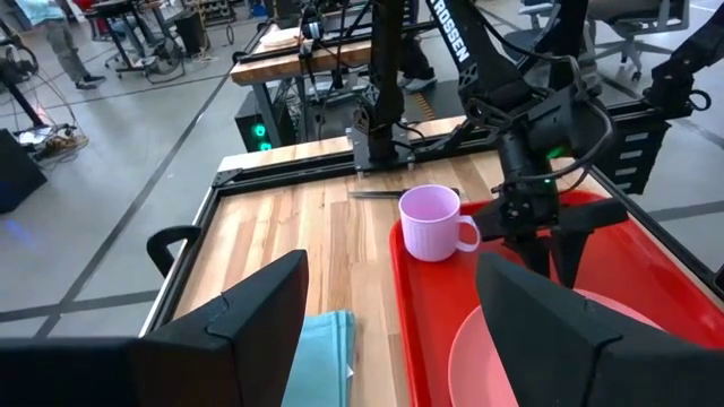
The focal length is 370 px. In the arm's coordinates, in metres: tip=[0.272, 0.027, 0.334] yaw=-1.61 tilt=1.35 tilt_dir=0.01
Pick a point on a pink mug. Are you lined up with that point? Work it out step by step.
Pink mug: pixel (428, 230)
Where the gripper would land if it went straight down: below the image
Error right in the image ≈ 0.030 m
Error up in the image ≈ 0.335 m
Image right, in the arm's axes = (cos(yaw), sin(yaw)) = (cos(-1.61), sin(-1.61)) = (-0.039, -0.999)
Image up, in the arm's axes = (-sin(yaw), cos(yaw)) = (0.999, -0.039)
Move = error right × image right + error up × image up = 0.030 × (-0.039, -0.999) + 0.335 × (0.999, -0.039) = (0.333, -0.043) m
Goal = tip + move = (0.272, 0.027) + (0.333, -0.043) = (0.605, -0.016) m
Length of the move = √(0.333² + (-0.043)²) = 0.336 m
Lined up (within 0.02 m)? 0.336 ≥ 0.02, so no
